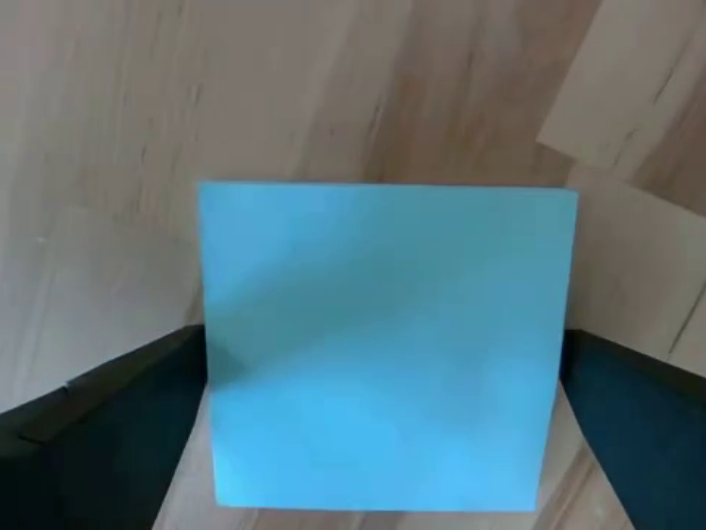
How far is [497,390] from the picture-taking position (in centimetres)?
10.0

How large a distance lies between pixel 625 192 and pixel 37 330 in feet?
0.420

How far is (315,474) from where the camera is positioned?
105mm

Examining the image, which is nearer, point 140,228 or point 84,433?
point 84,433

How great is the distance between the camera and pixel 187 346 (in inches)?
3.73

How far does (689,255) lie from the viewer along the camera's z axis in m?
0.102

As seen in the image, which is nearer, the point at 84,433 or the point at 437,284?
the point at 84,433

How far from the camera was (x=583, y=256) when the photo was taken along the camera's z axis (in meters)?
0.101

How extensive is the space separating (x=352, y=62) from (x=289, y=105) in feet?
0.047

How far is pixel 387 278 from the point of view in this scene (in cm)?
9.4

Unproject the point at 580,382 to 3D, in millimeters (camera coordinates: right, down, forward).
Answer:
(48, 25, 100)

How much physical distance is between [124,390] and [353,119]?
0.205ft

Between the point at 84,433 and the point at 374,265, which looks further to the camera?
the point at 374,265

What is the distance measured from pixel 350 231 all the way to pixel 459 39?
0.041 meters

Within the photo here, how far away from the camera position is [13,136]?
0.091 m

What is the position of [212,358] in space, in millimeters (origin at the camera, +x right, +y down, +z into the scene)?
(-29, 19, 98)

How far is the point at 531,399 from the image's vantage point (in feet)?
0.331

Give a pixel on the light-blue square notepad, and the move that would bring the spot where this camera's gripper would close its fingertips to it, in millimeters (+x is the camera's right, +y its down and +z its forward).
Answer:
(386, 342), offset (-3, -4, -12)
